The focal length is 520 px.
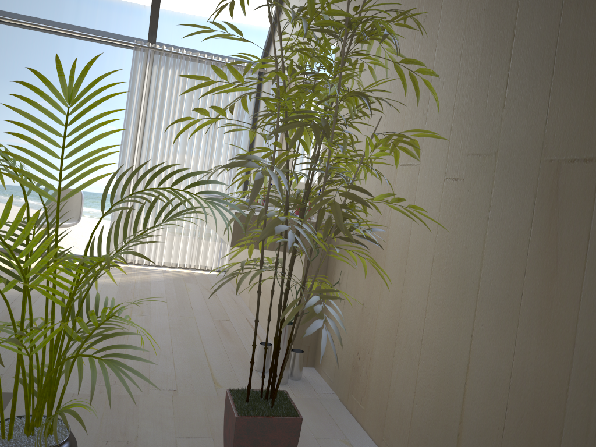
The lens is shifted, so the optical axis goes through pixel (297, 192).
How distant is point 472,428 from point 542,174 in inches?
29.2

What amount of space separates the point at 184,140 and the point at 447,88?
353cm

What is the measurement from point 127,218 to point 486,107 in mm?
1125

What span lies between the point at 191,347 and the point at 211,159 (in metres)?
2.52

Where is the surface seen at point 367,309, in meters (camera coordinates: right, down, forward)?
(0.30, 0.50, 2.22)

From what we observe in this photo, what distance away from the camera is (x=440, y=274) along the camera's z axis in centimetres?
172

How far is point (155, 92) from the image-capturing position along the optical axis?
4895 millimetres

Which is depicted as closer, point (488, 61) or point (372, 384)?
point (488, 61)

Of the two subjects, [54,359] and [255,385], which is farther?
[255,385]

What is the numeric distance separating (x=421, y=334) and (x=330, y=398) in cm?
79

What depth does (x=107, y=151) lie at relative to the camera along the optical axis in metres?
14.5

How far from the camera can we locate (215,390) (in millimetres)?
2284

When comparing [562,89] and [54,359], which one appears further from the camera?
[54,359]

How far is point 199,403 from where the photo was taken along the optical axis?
2.13 metres

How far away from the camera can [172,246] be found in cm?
493

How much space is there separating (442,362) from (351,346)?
28.7 inches

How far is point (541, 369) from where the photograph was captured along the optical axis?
1.25 meters

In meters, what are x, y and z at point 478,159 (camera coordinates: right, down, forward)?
(0.56, -0.10, 1.60)

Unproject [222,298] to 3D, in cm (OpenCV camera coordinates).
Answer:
(-60, 84, 407)

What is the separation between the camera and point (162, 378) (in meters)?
2.34

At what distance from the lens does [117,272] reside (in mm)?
4525

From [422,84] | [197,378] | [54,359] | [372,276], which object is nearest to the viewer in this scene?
[54,359]

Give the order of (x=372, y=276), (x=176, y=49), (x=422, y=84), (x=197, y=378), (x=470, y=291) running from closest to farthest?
(x=470, y=291), (x=422, y=84), (x=372, y=276), (x=197, y=378), (x=176, y=49)
